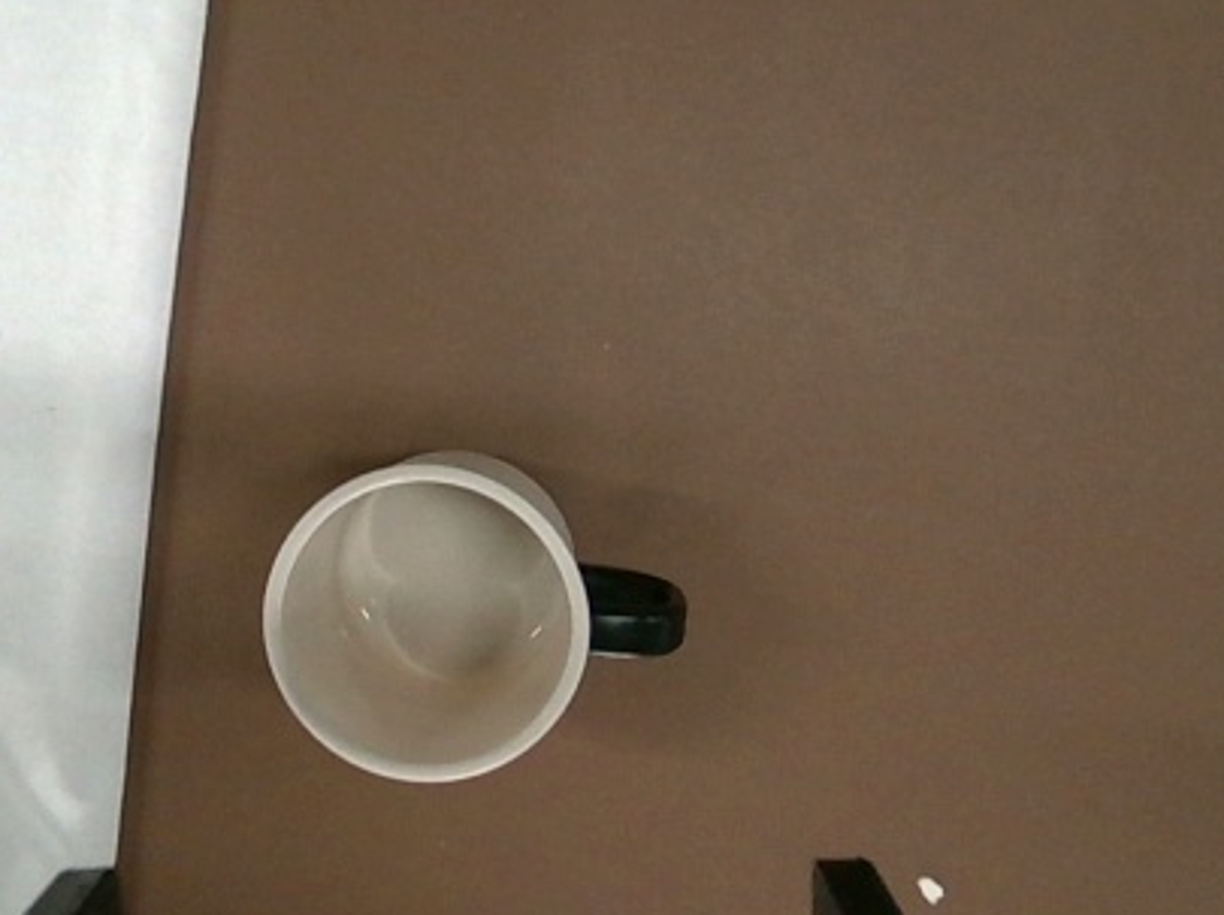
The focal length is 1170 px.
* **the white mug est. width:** 3.9 inches
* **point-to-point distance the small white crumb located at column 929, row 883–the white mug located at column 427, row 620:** 8.3 inches
